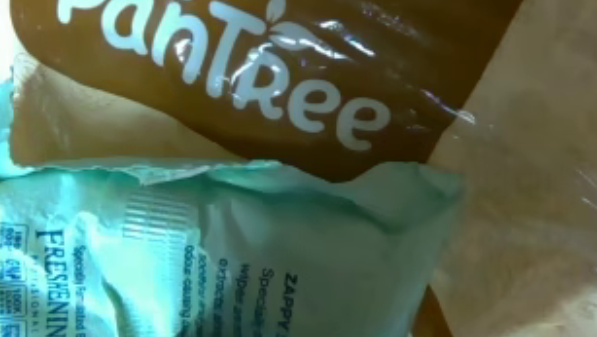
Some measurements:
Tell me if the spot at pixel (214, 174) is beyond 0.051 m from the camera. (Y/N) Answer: Y
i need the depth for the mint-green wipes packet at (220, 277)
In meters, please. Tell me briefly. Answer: The depth of the mint-green wipes packet at (220, 277) is 0.085 m.
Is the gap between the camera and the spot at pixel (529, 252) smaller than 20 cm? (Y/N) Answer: Y
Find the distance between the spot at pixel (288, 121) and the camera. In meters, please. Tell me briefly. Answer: The camera is separated from the spot at pixel (288, 121) by 0.092 m.
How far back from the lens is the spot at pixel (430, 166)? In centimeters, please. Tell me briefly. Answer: The distance between the lens and the spot at pixel (430, 166) is 9.2 cm.
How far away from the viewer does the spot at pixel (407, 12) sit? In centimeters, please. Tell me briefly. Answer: The camera is separated from the spot at pixel (407, 12) by 8.6 cm.
